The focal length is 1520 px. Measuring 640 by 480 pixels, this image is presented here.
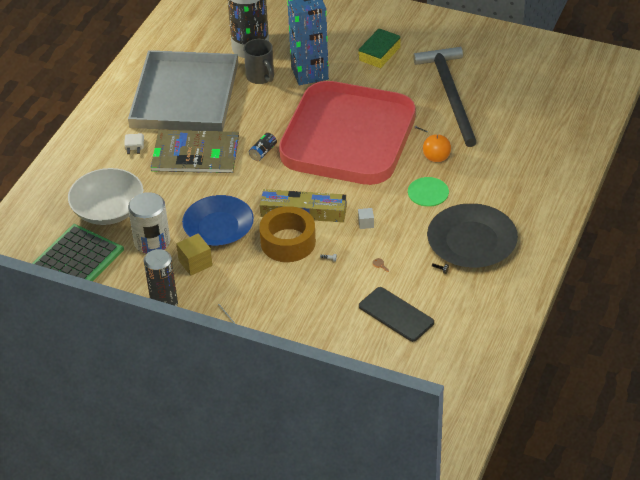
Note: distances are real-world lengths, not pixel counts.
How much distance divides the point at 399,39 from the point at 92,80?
1358mm

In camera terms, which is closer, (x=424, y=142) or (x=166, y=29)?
(x=424, y=142)

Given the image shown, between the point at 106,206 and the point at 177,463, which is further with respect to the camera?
the point at 106,206

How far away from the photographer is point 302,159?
3.259 metres

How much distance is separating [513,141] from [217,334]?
1.276 meters

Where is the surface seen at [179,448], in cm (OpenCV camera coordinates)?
(-22.7, 33.7, 245.0)

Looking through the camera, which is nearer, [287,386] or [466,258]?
[287,386]

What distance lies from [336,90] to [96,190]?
23.48 inches

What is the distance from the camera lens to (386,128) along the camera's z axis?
3321 millimetres

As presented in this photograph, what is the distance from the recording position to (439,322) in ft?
9.597

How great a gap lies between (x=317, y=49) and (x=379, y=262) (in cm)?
59.4

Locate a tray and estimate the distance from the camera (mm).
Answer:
[348,132], 3316 mm

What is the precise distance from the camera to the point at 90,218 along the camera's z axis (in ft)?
10.153

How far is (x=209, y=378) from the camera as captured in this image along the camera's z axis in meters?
2.279

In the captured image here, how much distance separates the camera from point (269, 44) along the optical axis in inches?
134.87

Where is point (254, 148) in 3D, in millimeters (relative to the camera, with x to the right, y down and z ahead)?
(-140, -196, 3244)

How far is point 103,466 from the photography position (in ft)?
8.488

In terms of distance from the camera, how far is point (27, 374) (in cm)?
247.8

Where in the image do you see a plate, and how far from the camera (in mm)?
(218, 219), 3137 mm
